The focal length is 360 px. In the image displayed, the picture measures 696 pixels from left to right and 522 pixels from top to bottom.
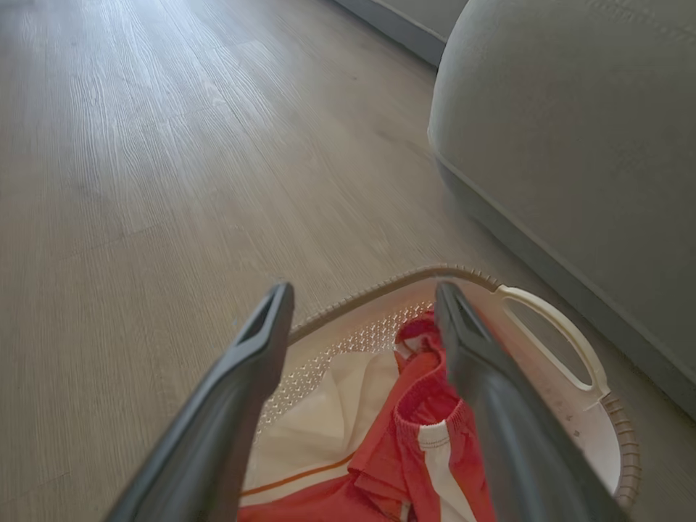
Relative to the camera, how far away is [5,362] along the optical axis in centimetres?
46.8

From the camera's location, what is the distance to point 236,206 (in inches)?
24.20

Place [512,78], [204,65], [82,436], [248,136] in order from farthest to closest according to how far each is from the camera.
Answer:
1. [204,65]
2. [248,136]
3. [82,436]
4. [512,78]

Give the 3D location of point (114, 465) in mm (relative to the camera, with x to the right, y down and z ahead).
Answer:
(-250, 219, 391)

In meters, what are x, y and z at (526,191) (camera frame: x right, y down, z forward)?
(0.198, -0.077, 0.377)

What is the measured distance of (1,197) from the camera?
2.167 ft

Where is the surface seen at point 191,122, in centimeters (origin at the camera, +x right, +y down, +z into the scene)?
(-33.8, -29.8, 77.2)

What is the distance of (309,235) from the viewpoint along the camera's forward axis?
0.568 m

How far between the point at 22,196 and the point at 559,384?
885 millimetres

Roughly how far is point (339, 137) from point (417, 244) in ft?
1.028

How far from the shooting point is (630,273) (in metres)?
0.309

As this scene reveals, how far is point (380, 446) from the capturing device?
28.4 centimetres

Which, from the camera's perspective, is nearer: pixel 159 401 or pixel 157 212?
pixel 159 401

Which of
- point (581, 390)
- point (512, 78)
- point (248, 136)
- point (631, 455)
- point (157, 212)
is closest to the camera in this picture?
point (631, 455)

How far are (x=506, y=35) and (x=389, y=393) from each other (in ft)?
1.192

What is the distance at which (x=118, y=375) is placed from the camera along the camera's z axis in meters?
0.451

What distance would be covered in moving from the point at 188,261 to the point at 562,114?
52.0 centimetres

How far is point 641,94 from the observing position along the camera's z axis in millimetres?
251

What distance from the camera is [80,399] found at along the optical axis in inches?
17.16

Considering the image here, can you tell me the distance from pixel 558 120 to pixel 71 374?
0.623 meters

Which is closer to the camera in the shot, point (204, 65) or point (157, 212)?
point (157, 212)

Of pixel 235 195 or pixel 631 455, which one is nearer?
pixel 631 455

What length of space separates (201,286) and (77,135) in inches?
21.18
